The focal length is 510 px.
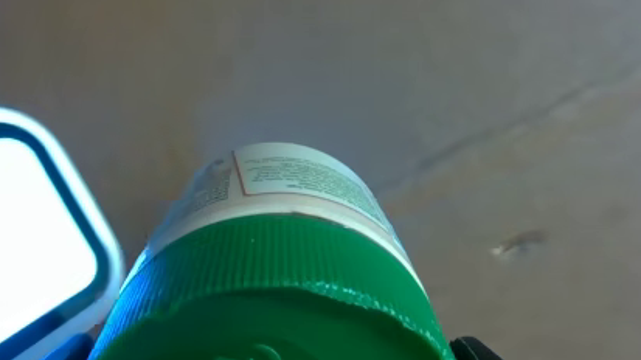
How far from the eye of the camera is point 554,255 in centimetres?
19.5

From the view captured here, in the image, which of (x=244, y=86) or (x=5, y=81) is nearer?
(x=244, y=86)

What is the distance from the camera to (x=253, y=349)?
0.224ft

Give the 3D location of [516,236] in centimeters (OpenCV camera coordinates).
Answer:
(7.5, 2.2, 19.8)

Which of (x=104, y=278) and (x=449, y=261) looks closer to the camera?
(x=104, y=278)

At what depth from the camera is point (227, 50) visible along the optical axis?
22.7 centimetres

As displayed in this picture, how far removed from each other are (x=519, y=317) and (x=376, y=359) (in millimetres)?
149

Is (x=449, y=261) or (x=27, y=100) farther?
(x=27, y=100)

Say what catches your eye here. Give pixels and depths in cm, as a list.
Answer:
- green-capped bottle (261,353): 6.8 cm

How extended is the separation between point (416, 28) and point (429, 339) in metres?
0.157

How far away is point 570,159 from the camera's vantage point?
19.2cm

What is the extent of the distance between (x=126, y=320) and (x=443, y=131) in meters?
0.159

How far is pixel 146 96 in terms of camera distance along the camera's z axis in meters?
0.240

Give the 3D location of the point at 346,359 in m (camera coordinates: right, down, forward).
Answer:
(0.004, 0.025, 0.071)

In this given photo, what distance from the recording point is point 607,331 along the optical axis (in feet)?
0.632

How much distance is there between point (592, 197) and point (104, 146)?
0.713 feet

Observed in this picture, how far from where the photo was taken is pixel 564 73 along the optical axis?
19.1cm

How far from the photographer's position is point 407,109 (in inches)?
8.13
